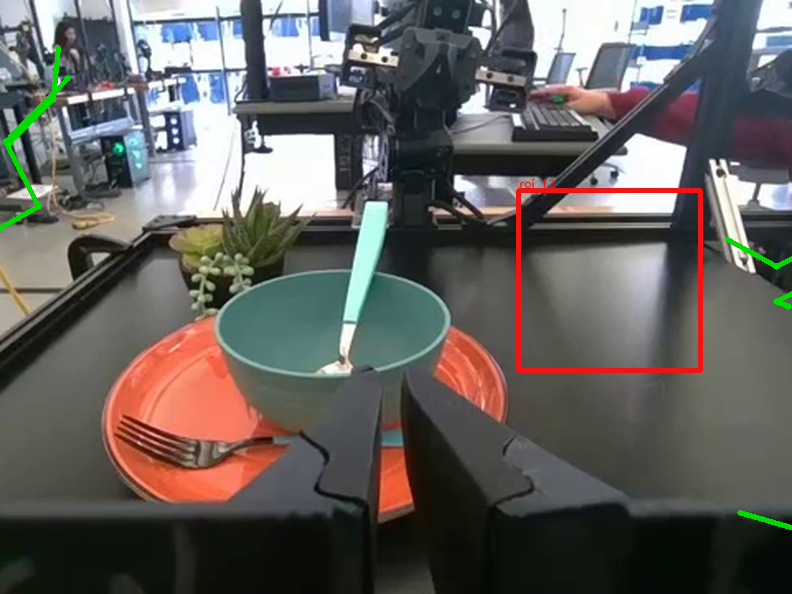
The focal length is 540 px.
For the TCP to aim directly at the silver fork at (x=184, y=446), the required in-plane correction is 10.9 cm left and 13.9 cm down.
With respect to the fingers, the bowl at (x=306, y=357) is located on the left.
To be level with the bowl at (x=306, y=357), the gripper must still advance 27.2 cm.
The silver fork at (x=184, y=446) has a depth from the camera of 32.6 cm.
